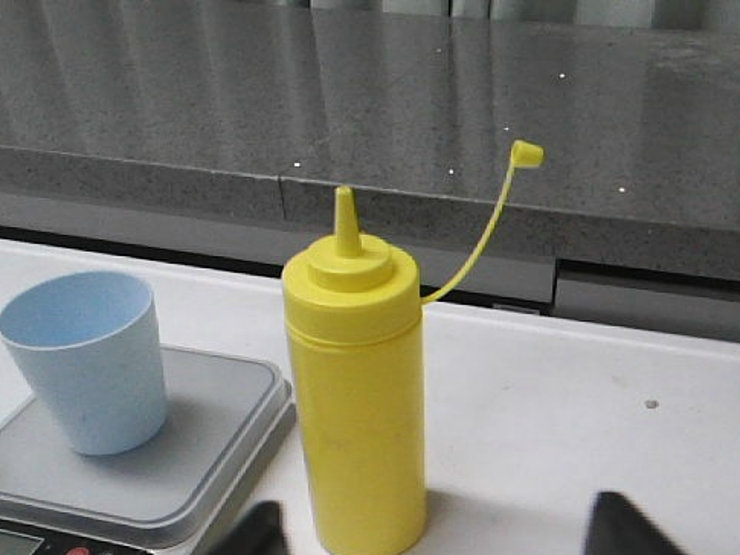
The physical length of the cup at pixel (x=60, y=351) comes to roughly 0.098 m.
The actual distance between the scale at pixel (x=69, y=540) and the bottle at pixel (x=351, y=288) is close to 0.203 m.
